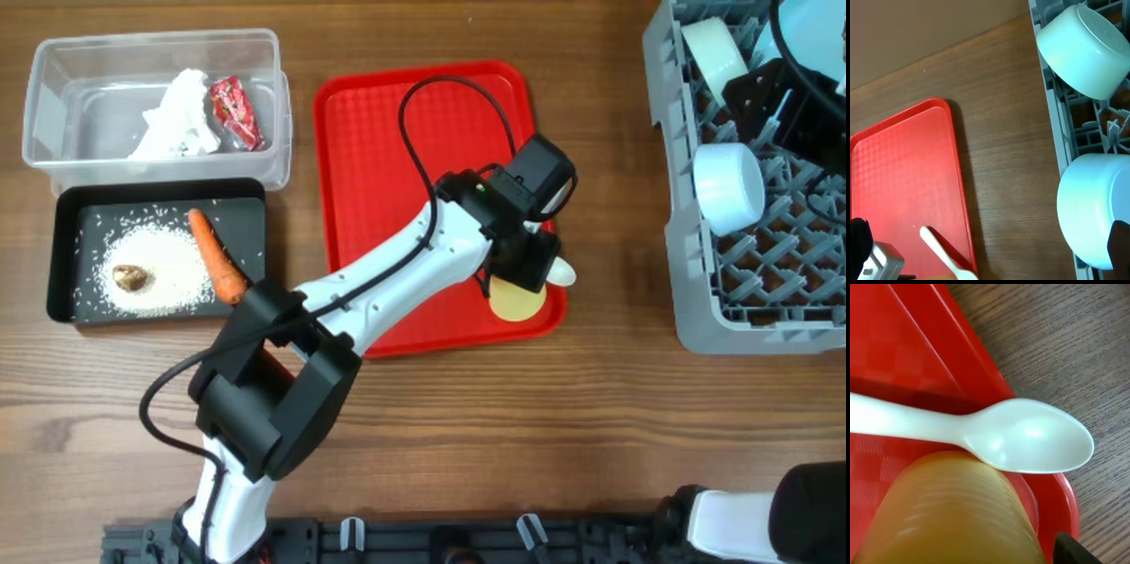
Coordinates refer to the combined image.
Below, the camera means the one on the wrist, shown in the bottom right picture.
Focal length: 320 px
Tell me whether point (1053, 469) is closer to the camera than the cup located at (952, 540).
nope
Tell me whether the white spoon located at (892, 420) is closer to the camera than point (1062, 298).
yep
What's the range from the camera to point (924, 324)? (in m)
0.138 meters
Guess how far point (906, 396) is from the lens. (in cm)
14.2 centimeters
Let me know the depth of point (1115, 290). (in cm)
17.2 centimeters
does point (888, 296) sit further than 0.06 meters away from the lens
yep
